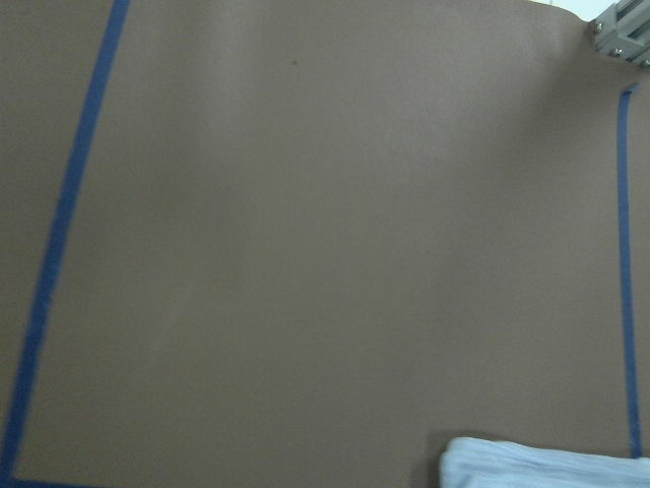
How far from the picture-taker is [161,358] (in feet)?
0.902

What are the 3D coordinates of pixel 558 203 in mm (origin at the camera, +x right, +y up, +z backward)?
(179, 33, -364)

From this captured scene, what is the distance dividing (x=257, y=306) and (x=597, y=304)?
0.829 ft

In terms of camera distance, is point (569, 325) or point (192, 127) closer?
point (192, 127)

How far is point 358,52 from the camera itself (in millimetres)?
352

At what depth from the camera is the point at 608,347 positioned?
346mm

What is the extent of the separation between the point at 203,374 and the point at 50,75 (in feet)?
0.687

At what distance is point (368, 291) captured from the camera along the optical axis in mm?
313

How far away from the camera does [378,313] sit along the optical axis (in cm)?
31.1

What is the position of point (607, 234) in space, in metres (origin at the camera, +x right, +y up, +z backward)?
(0.220, 0.010, -0.368)

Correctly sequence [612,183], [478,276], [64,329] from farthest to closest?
[612,183], [478,276], [64,329]

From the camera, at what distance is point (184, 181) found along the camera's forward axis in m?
0.301

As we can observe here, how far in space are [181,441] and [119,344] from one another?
0.216ft

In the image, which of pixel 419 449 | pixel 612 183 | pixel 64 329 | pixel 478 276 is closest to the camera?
pixel 64 329

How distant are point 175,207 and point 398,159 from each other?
0.158 meters

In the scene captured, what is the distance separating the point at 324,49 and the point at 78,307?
0.788ft

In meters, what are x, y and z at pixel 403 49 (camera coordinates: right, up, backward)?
(0.060, 0.151, -0.362)

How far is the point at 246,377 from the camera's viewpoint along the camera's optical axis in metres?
0.284

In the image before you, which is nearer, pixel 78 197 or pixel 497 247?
pixel 78 197

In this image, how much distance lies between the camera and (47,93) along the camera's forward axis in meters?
0.293

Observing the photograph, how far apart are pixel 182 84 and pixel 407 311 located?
0.213m

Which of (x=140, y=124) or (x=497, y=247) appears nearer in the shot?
(x=140, y=124)

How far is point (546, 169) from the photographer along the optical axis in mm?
369
